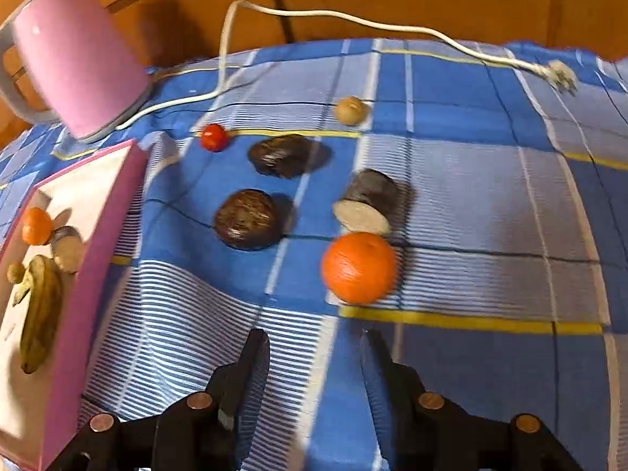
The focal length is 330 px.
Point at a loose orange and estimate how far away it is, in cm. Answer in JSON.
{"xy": [358, 269], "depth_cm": 16.0}
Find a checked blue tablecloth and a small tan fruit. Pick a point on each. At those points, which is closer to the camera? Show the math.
Checked blue tablecloth: pixel (535, 223), depth ≈ 18.6 cm
Small tan fruit: pixel (351, 111), depth ≈ 25.9 cm
Compare the depths: 18.6 < 25.9
Closer to the camera: checked blue tablecloth
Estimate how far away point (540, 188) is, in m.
0.200
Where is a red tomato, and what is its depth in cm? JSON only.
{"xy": [213, 136], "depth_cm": 27.0}
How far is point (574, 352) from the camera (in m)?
0.136
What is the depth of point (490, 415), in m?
0.131
